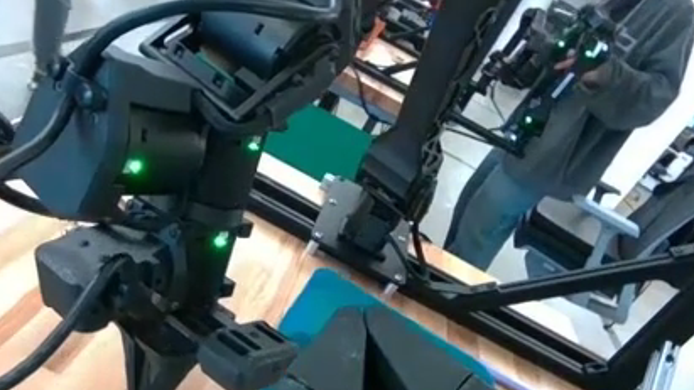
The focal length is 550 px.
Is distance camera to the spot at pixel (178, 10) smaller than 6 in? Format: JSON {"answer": false}
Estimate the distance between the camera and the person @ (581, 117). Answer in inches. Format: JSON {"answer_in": 65.2}
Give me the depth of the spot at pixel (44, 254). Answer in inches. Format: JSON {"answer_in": 10.7}
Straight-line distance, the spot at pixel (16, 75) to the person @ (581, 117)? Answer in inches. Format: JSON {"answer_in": 94.8}
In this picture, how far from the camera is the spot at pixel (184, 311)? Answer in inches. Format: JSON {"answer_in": 12.5}
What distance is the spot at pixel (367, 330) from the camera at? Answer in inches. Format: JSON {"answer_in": 3.6}
